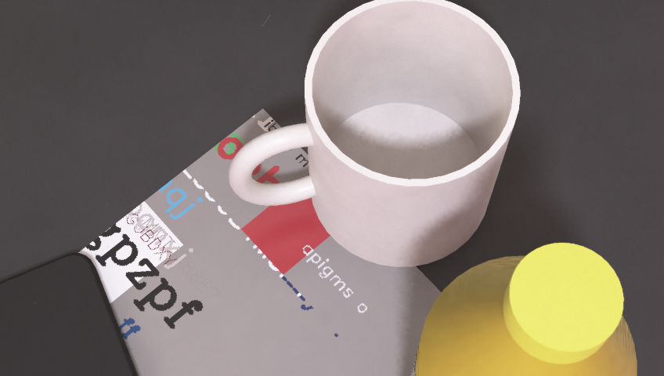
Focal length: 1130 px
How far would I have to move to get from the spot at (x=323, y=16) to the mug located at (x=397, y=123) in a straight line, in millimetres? Approx. 73 millimeters.
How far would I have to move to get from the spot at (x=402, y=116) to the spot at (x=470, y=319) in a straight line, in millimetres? Approx. 231 millimeters.
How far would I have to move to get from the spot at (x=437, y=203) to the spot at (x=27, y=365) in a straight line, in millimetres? Approx. 197 millimeters.
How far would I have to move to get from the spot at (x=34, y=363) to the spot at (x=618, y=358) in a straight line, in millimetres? Approx. 275 millimeters.
